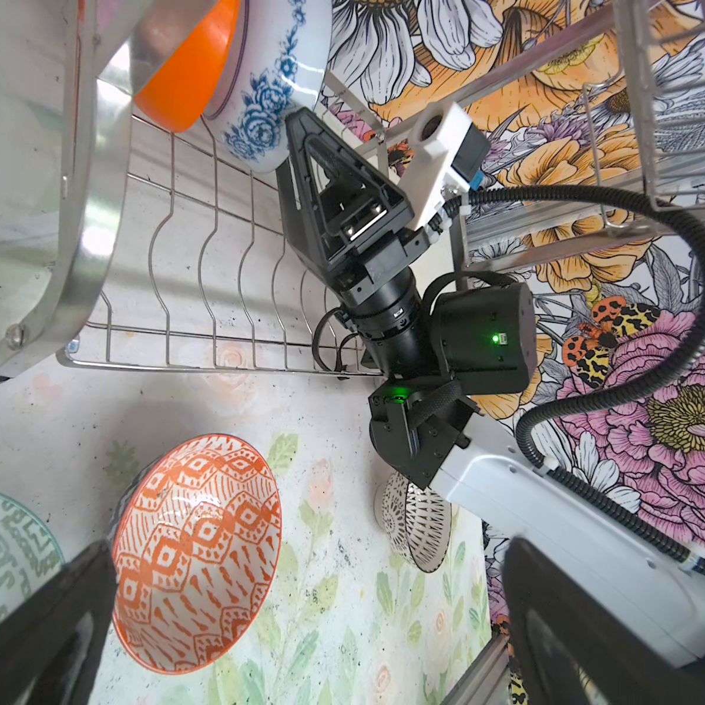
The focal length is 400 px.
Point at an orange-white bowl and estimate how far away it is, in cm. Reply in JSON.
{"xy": [198, 534], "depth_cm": 27.7}
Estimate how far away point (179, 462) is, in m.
0.261
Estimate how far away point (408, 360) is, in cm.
31.2
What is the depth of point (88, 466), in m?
0.240
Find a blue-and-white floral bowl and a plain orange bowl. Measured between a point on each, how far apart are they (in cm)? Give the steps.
Blue-and-white floral bowl: at (280, 45), depth ≈ 21.8 cm
Plain orange bowl: at (178, 91), depth ≈ 20.3 cm
Difference across the image ≈ 6.1 cm
Depth difference = 21.8 - 20.3 = 1.5 cm
Straight-line distance = sqrt(difference across the image^2 + depth difference^2) = sqrt(6.1^2 + 1.5^2) = 6.3 cm
